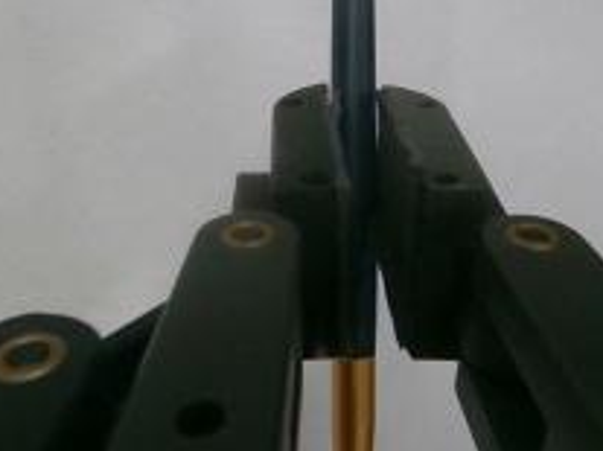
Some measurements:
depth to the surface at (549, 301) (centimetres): 6.7
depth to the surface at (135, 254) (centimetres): 16.6
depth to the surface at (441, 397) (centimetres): 17.2
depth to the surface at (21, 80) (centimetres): 17.2
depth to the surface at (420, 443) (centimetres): 16.8
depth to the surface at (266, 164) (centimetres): 17.9
